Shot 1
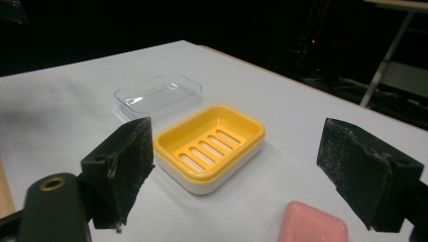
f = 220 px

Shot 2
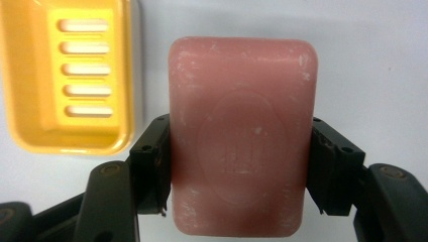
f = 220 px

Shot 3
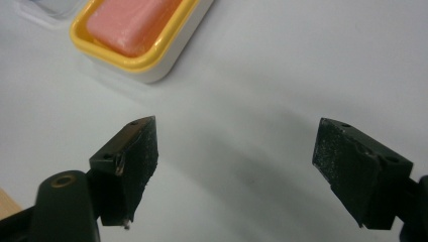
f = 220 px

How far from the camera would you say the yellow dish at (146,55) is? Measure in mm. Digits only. 165
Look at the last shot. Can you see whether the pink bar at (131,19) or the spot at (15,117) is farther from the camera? spot at (15,117)
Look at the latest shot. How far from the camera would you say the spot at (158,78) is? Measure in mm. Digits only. 187
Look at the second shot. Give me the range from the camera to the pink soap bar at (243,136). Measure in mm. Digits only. 68
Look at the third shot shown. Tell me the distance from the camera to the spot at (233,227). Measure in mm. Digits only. 152
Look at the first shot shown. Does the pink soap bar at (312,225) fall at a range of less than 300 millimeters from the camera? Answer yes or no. yes
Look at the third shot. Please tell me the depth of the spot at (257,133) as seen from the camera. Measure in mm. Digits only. 170
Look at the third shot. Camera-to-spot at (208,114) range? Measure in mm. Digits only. 182
